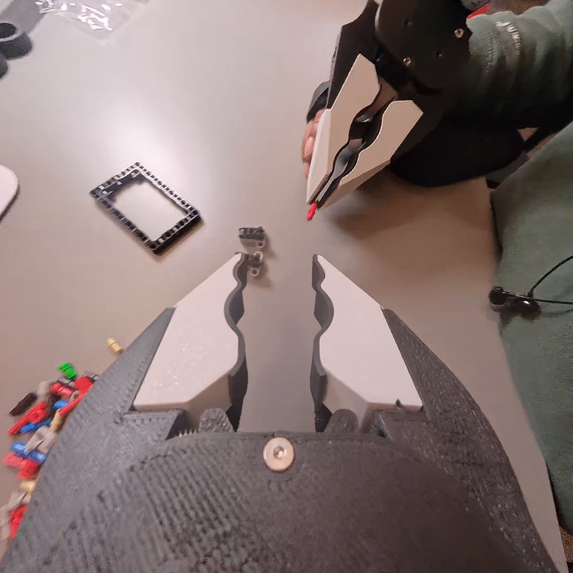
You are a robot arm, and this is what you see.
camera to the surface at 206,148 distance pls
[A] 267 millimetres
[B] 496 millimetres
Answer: [A]
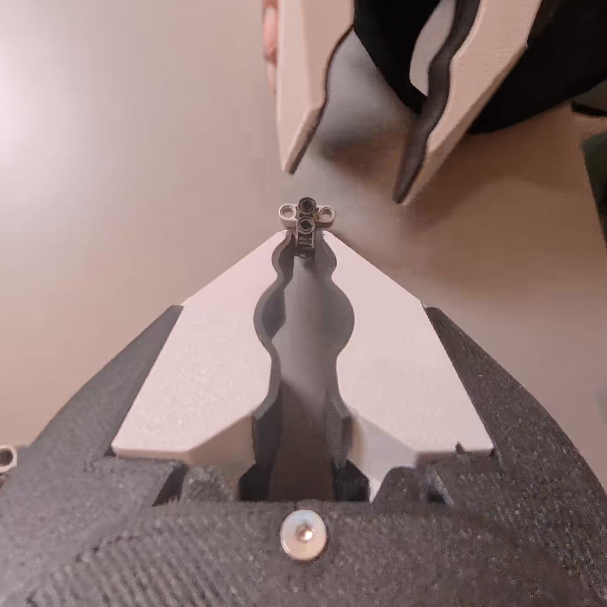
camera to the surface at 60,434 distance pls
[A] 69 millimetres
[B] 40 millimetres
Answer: [A]
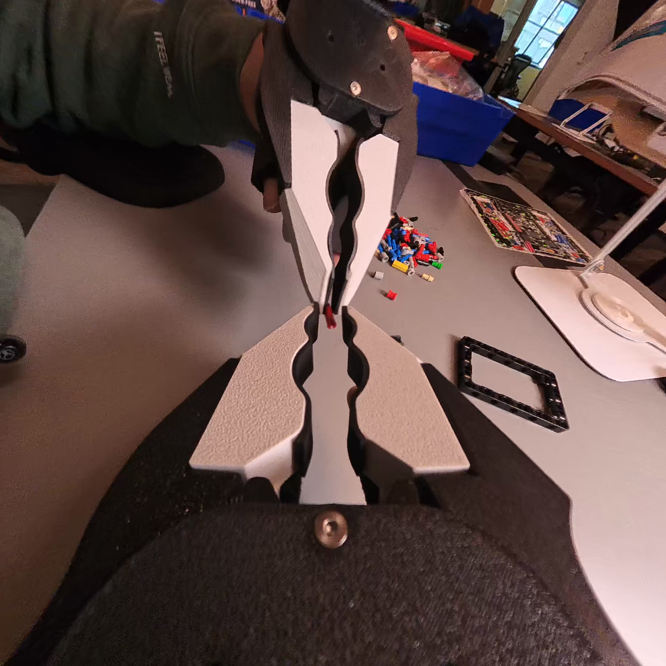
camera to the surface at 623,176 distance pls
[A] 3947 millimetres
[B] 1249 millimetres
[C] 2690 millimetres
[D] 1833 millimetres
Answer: [B]
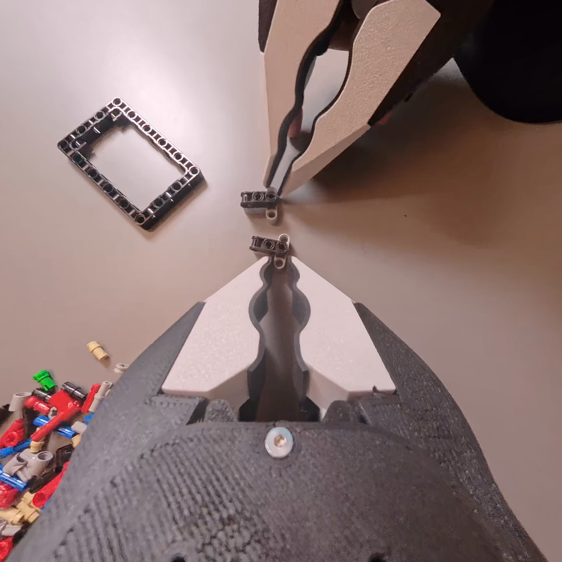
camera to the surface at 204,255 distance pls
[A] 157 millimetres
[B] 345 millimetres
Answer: [A]
